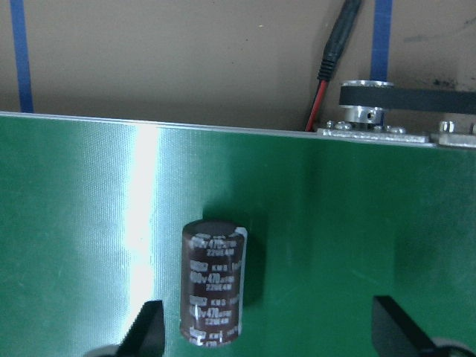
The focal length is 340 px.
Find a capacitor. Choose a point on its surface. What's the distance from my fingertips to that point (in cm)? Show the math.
Where the fingertips would meet: pixel (265, 305), depth ≈ 16.0 cm
Capacitor: pixel (213, 281), depth ≈ 15.3 cm
Ahead = object depth - fingertip depth = 15.3 - 16.0 = -0.7 cm
Right of the fingertips ≈ -2.4 cm
Down from the fingertips ≈ -1.3 cm
Distance = √(ahead² + right² + down²) = √((-0.7)² + (-2.4)² + (-1.3)²) = 2.8 cm
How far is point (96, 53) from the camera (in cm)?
23.3
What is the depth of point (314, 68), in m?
0.214
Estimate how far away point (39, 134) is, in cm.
18.1
